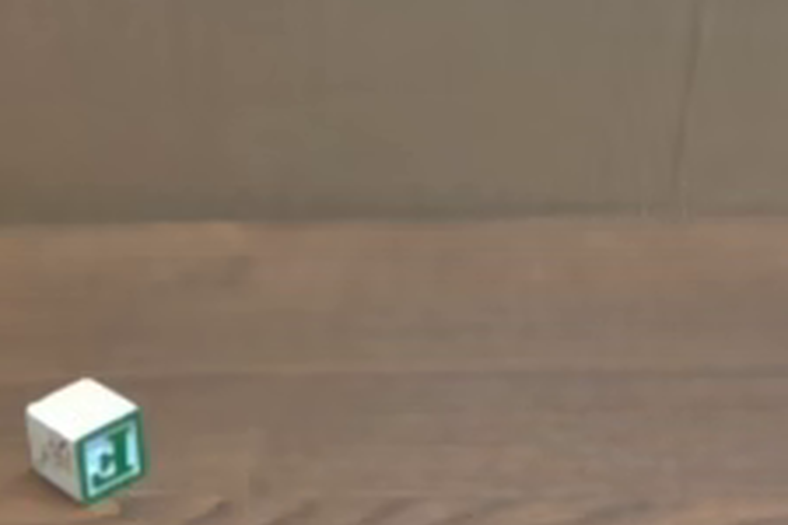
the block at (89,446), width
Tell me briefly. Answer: About 1.7 inches.
